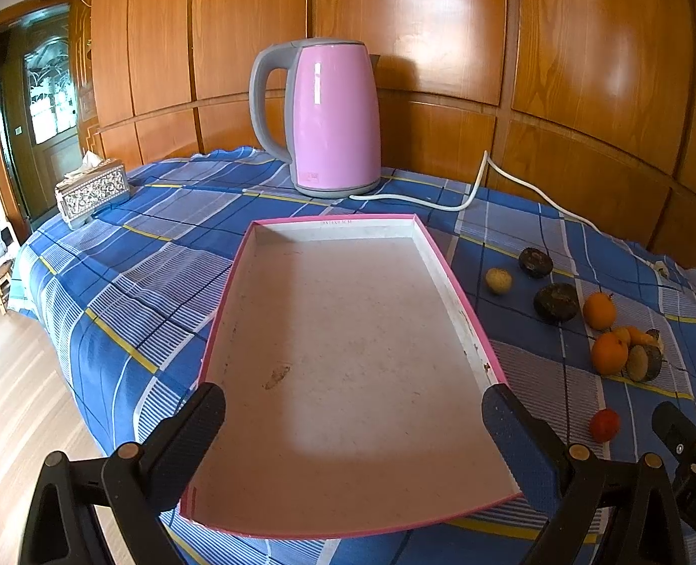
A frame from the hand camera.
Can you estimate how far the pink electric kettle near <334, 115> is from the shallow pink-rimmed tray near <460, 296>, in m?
approximately 0.30 m
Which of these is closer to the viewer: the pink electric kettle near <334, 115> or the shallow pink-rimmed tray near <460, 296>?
the shallow pink-rimmed tray
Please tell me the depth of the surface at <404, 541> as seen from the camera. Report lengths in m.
approximately 0.12 m
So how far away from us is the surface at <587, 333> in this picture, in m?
approximately 0.25 m
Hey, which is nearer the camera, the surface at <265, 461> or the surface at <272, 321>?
the surface at <265, 461>
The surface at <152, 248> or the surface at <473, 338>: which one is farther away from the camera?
the surface at <152, 248>
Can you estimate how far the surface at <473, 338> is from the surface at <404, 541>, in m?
approximately 0.15 m
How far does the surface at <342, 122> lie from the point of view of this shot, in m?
approximately 0.39 m
